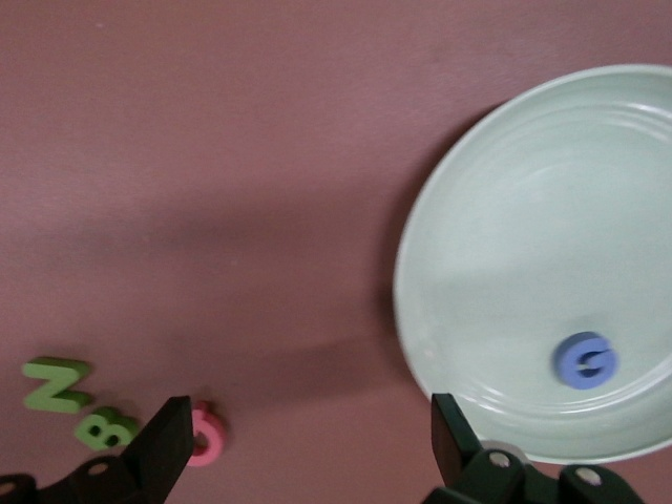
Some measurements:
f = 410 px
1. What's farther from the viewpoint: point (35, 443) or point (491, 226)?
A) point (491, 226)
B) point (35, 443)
B
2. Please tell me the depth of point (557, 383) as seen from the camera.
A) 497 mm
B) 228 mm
B
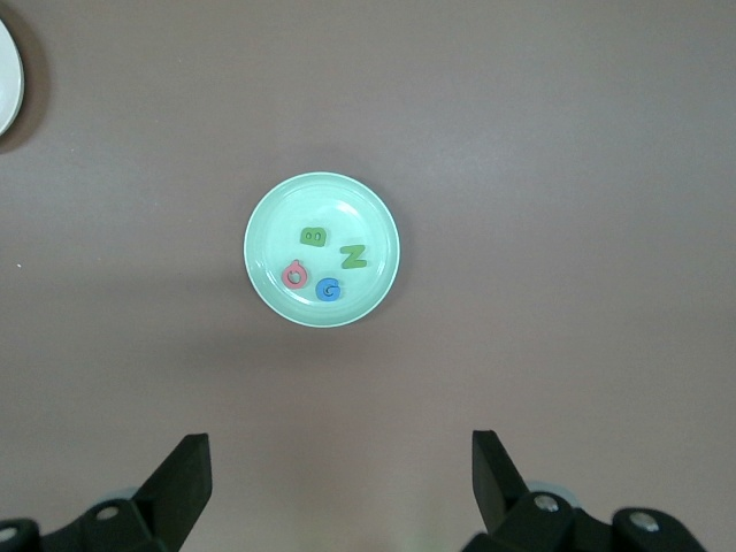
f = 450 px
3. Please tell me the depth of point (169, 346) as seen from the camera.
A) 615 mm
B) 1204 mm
A
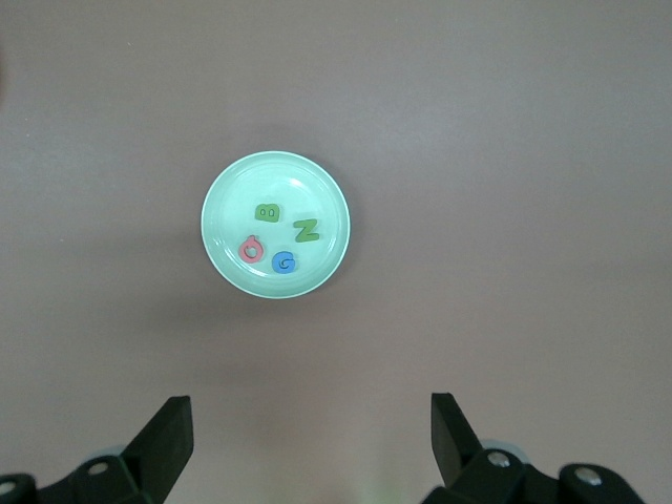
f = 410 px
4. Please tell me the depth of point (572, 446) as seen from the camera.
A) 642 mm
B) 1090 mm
A
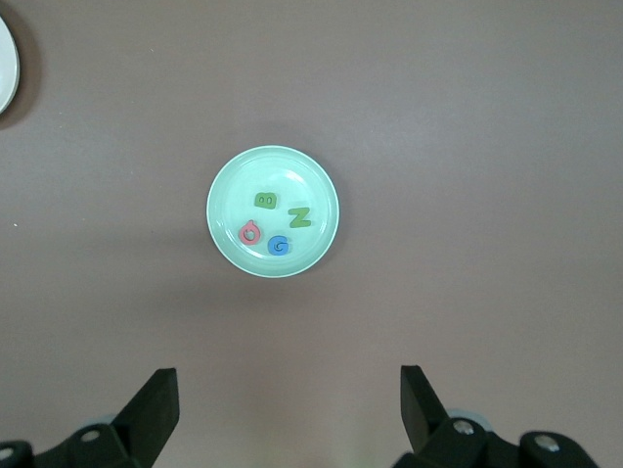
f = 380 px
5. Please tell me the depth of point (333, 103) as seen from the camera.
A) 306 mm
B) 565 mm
B
